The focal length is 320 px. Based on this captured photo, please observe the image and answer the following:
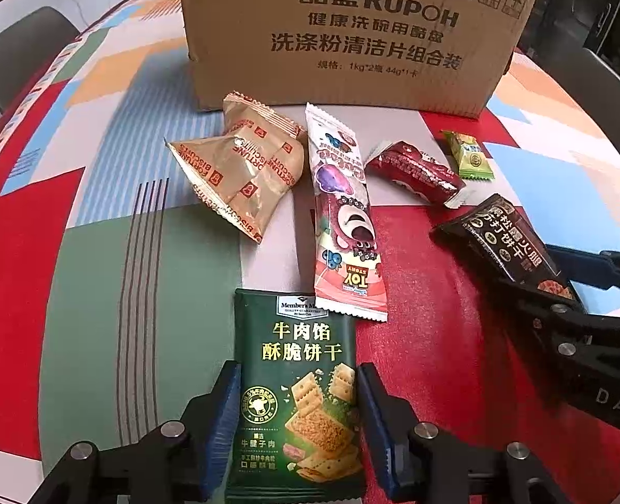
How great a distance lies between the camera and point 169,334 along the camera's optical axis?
12.3 cm

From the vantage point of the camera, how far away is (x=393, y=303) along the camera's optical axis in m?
0.138

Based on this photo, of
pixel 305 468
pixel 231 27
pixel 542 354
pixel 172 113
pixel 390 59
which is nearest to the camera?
pixel 305 468

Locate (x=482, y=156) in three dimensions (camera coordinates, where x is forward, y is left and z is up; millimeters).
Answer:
(189, -117, 68)

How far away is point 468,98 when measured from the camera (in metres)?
0.212

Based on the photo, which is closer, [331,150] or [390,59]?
[331,150]

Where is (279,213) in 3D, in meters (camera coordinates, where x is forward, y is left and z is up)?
(0.160, 0.015, 0.020)

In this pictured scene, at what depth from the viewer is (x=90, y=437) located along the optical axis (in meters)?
0.095

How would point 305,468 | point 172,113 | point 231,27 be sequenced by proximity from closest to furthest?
point 305,468
point 231,27
point 172,113

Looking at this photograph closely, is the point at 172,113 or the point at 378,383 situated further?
the point at 172,113

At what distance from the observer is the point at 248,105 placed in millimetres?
160

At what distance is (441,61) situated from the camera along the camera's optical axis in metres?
0.182

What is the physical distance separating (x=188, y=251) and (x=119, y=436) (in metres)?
0.091

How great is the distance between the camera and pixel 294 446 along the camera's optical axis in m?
0.091

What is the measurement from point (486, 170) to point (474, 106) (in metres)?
0.075

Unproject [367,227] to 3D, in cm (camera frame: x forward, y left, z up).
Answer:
(14.2, -2.6, 1.1)

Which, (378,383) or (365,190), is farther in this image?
(365,190)

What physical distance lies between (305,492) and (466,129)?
263mm

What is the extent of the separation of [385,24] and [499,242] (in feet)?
0.477

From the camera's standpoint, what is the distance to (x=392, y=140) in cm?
20.1

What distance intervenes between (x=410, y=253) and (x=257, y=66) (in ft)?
0.481

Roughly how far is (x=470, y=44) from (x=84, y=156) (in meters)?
0.282

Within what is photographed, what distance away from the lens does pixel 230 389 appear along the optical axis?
0.286 feet
